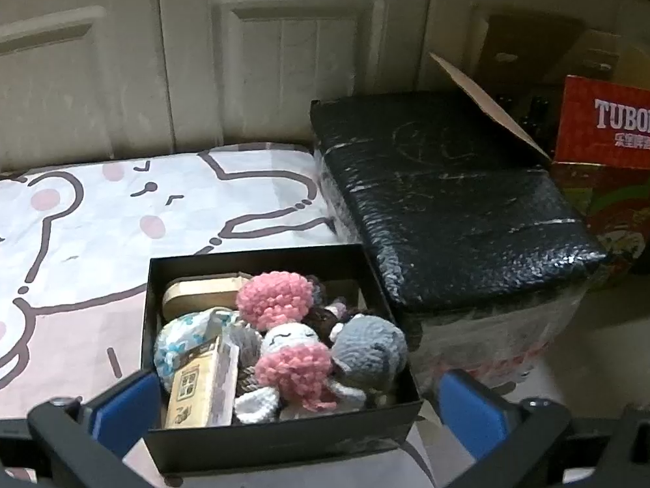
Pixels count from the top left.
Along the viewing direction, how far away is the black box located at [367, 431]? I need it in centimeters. 33.7
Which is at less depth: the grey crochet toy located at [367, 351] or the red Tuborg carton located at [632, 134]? grey crochet toy
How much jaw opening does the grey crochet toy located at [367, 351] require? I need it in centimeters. 5.4
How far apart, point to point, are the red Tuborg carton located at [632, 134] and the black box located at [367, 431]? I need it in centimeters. 51.2
